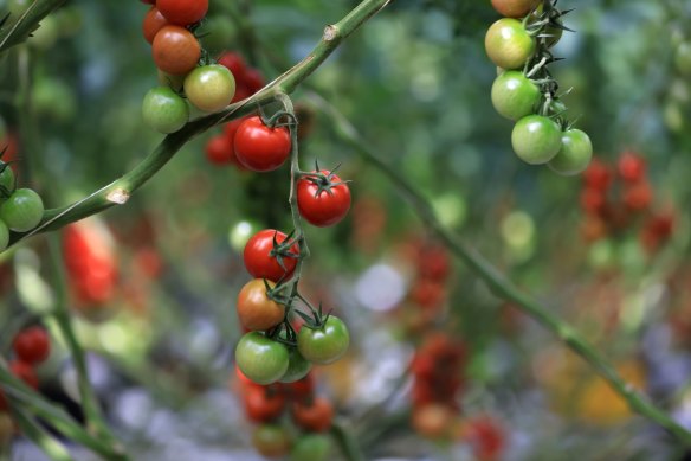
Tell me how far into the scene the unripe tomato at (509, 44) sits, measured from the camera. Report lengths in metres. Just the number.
0.739
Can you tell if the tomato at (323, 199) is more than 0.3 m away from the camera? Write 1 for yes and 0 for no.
1
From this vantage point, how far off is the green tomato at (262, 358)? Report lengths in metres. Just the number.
0.720
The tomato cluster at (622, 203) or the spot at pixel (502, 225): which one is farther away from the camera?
spot at pixel (502, 225)
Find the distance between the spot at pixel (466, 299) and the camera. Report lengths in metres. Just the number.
1.746
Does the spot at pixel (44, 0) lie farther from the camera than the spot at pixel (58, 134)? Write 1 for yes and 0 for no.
0
